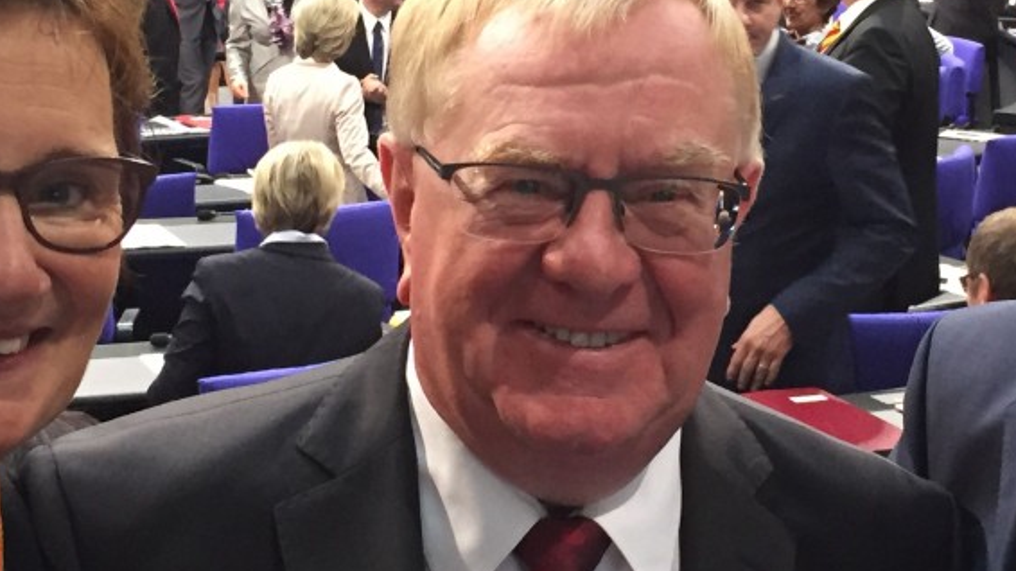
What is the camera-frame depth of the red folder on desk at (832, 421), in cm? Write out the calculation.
Edge pixels: (753, 391), (889, 452)
Physical size across the view: about 33.3 cm
Size in pixels = sqrt((889 - 753)^2 + (452 - 391)^2) = 149 px
Focal length: about 1820 px
Depth = focal length * physical size / size in pixels = 1820 * 33.3 / 149 = 406.8 cm
